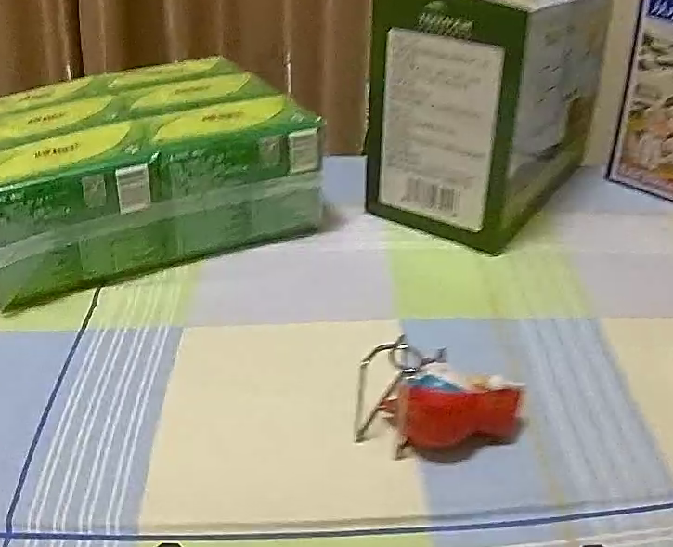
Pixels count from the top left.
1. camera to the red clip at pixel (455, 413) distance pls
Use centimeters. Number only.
34.6
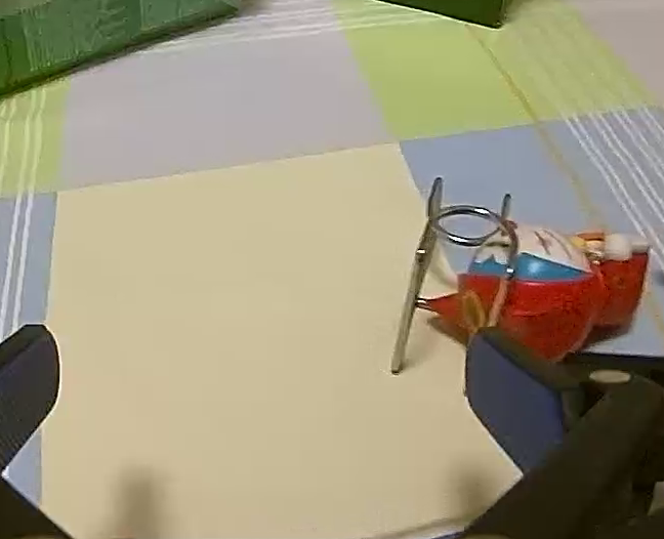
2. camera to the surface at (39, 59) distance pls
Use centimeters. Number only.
33.1
